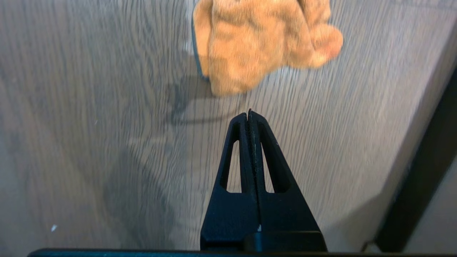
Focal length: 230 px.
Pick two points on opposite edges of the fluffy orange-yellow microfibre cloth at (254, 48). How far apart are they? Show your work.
Real size: about 18.6 cm
Opposite edges: (194, 48), (340, 48)
Size in pixels = 340 - 194 = 146 px
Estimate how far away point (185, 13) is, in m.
0.280
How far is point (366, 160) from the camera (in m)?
0.369
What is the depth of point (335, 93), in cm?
32.6
